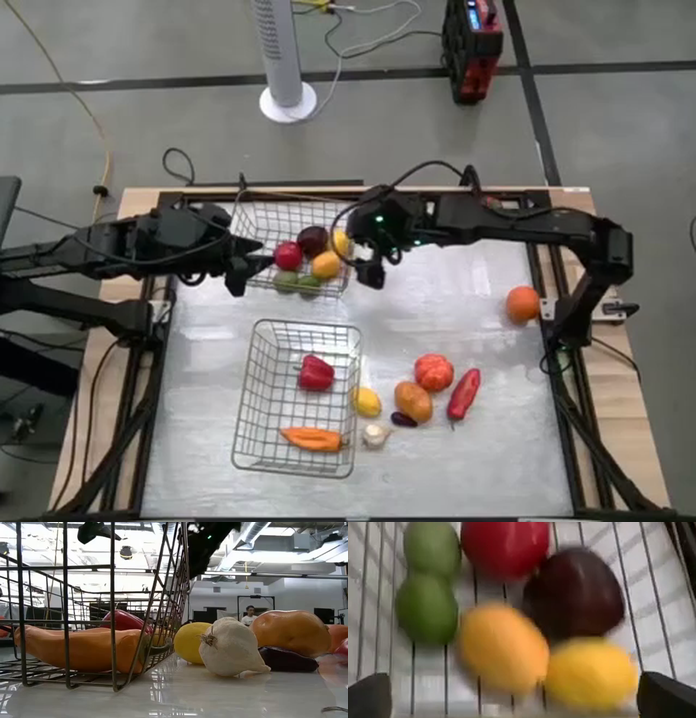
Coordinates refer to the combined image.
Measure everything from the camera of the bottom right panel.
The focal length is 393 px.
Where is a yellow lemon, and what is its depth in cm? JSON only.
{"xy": [592, 673], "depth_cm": 26.6}
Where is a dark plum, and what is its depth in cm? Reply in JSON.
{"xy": [575, 592], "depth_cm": 27.3}
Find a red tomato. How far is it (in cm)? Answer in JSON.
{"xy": [505, 532], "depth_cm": 28.1}
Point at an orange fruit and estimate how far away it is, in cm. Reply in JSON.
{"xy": [502, 647], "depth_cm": 26.5}
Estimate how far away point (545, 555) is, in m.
0.303
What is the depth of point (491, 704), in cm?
30.4
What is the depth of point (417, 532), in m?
0.303
